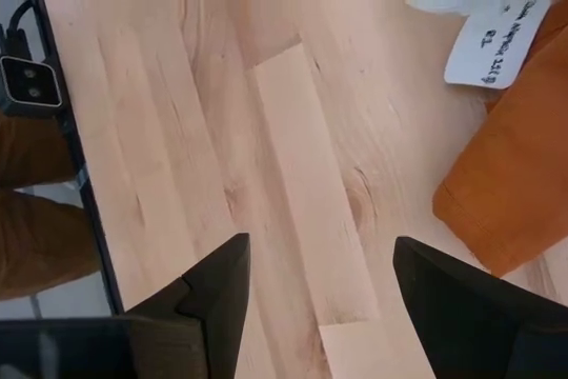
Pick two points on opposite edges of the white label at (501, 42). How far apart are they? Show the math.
True size ≈ 3.5 cm
Opposite edges: (464, 25), (526, 54)
Size in pixels = √((526 - 464)² + (54 - 25)²) = 68 px
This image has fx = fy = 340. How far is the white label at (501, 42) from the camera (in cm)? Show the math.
Depth = focal length · true size / size in pixels = 340 · 3.5 / 68 = 17.5 cm
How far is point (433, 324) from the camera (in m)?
0.085
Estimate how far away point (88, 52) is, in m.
0.320
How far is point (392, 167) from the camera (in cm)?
21.1
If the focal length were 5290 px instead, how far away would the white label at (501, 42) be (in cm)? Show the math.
Depth = focal length · true size / size in pixels = 5290 · 3.5 / 68 = 272.3 cm
